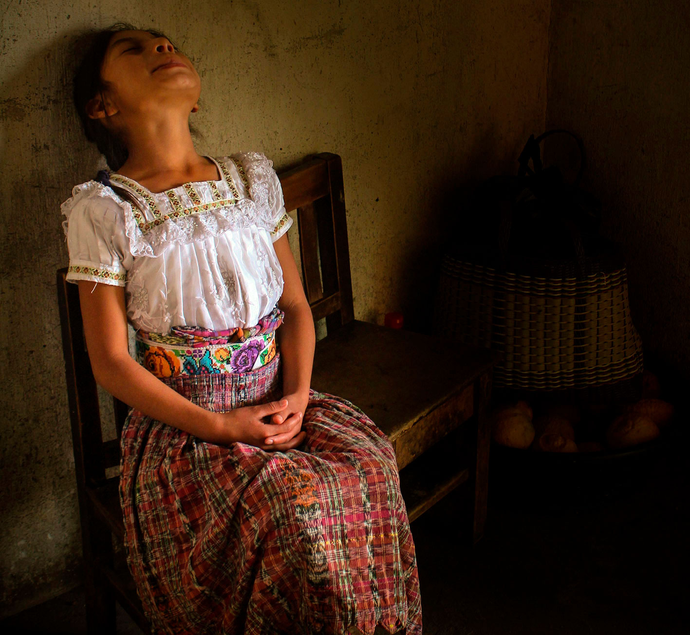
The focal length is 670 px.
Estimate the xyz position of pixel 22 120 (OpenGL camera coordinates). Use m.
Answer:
(-0.66, 0.40, -1.37)

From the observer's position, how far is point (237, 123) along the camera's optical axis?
1725 millimetres

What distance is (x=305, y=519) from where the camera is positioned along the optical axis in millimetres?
1098

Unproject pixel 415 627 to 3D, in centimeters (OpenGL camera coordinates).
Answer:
(14, -60, -129)

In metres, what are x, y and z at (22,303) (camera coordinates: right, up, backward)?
(-0.71, 0.03, -1.47)

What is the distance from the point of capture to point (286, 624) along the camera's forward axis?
1127 millimetres

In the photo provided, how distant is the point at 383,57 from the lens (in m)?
2.06

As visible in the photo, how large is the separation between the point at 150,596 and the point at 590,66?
2353 millimetres

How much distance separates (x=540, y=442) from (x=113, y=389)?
4.34 feet

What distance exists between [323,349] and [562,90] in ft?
5.20

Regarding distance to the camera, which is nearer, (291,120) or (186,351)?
(186,351)

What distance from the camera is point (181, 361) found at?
1.32 metres

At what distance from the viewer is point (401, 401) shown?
5.10 feet

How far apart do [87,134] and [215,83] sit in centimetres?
37

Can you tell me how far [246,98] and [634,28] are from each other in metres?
1.51

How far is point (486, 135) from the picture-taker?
2529 millimetres

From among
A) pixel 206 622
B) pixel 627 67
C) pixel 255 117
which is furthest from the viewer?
pixel 627 67

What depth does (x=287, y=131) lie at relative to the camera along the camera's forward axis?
73.0 inches

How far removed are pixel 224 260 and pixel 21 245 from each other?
469 mm

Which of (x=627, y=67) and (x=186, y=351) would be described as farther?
(x=627, y=67)

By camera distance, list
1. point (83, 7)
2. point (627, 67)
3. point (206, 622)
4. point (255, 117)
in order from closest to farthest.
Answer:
1. point (206, 622)
2. point (83, 7)
3. point (255, 117)
4. point (627, 67)

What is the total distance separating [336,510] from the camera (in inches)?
45.3

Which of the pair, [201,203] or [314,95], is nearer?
[201,203]
